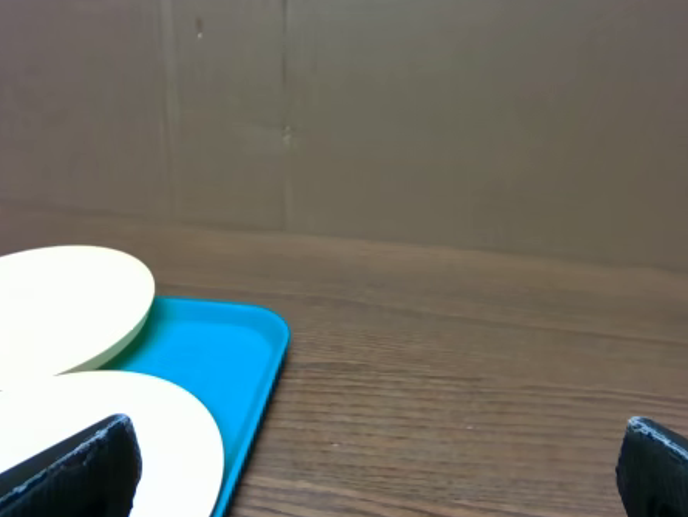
[INFO] the white plate @ (x=175, y=448) depth estimate: 12 inches
[INFO] proximity winner the spot at (x=272, y=113) vs the yellow-green plate @ (x=25, y=318): the yellow-green plate @ (x=25, y=318)
[INFO] the tray @ (x=234, y=347) z distance from camera: 17 inches
